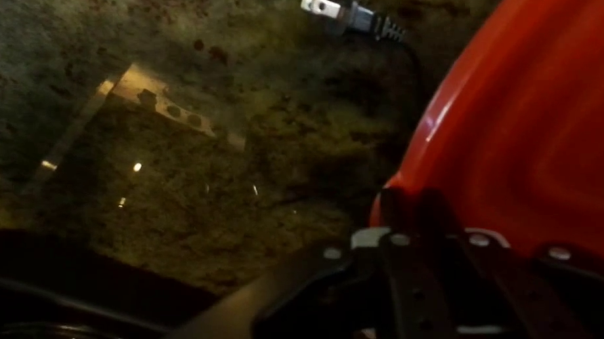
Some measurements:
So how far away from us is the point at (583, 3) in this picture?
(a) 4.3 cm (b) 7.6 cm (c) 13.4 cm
(c)
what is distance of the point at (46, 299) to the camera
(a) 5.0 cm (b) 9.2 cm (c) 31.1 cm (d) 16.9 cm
(c)
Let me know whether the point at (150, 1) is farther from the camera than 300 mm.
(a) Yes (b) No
(b)
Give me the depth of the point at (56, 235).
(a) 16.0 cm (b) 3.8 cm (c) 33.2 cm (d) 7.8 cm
(c)
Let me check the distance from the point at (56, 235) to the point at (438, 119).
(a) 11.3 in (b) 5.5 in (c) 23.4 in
(a)
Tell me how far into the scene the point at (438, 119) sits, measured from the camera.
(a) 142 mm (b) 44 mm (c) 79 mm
(a)
